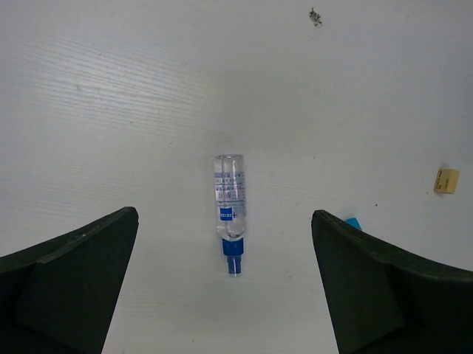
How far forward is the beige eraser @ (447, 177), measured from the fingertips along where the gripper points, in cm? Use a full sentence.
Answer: Only counting the approach direction, the beige eraser @ (447, 177) is forward of the fingertip plane by 16.8 centimetres.
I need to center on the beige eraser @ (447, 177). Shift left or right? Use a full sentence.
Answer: The beige eraser @ (447, 177) lies to the gripper's right.
